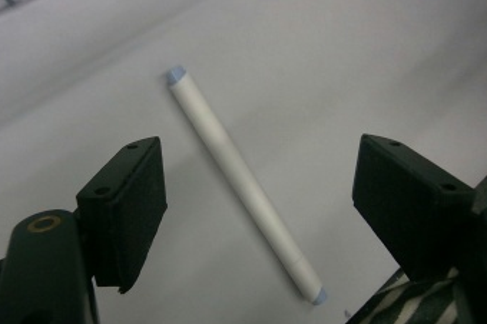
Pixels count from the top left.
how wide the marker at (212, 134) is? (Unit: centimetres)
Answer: around 1.2 centimetres
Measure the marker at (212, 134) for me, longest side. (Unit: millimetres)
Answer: around 149 millimetres
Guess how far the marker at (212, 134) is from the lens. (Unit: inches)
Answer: around 6.5 inches
